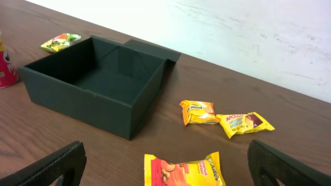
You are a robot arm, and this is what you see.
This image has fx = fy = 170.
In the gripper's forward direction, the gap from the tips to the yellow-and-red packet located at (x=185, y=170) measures 0.091 m.
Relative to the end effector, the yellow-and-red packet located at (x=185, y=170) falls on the right.
